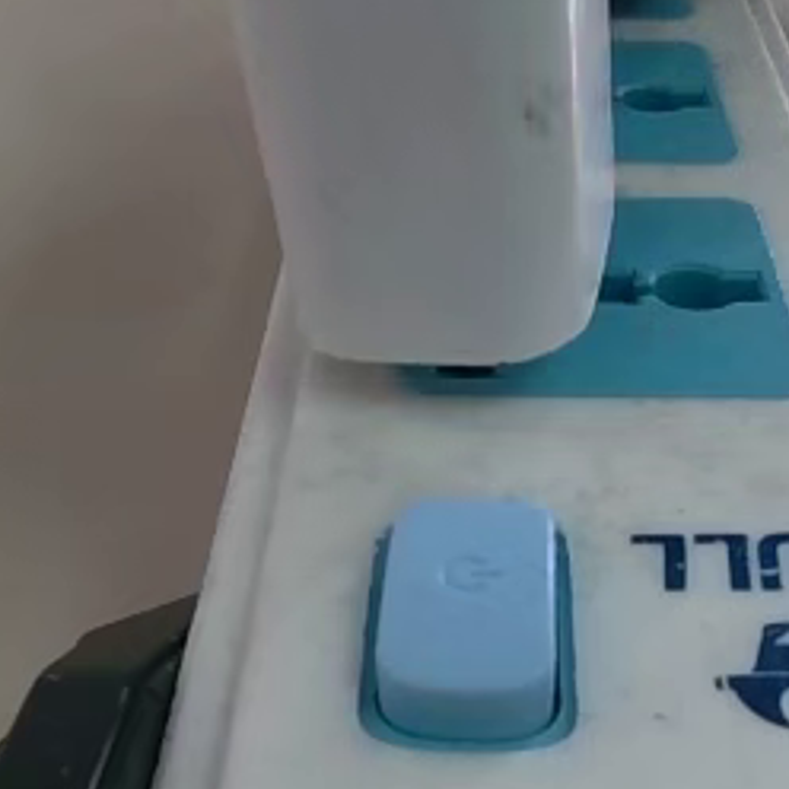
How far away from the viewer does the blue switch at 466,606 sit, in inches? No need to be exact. 3 in
